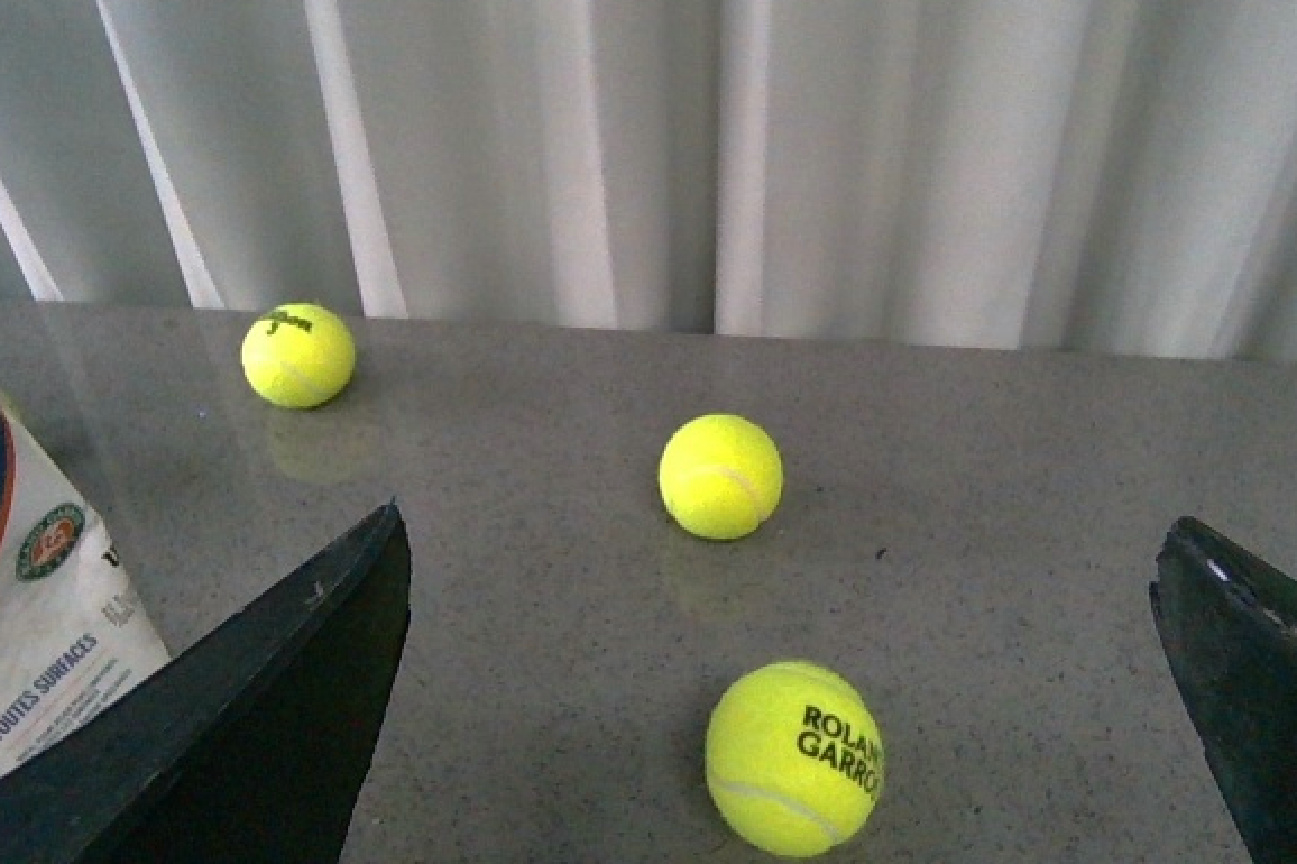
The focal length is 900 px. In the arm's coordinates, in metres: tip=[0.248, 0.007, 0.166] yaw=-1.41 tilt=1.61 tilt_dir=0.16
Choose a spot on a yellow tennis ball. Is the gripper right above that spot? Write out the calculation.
Yellow tennis ball: at (795, 746)
Spot straight below the gripper: below the image
Error right in the image: about 0.022 m
Error up in the image: about 0.134 m
Image right, in the arm's axes = (cos(yaw), sin(yaw)) = (cos(-1.41), sin(-1.41)) = (0.160, -0.987)
Image up, in the arm's axes = (-sin(yaw), cos(yaw)) = (0.987, 0.160)
Move = error right * image right + error up * image up = 0.022 * (0.160, -0.987) + 0.134 * (0.987, 0.160) = (0.136, 0.000) m
New position = tip + move = (0.248, 0.007) + (0.136, 0.000) = (0.384, 0.007) m
Length of the move = sqrt(0.136^2 + 0.000^2) = 0.136 m
Lined up (within 0.02 m)? 0.136 >= 0.02, so no
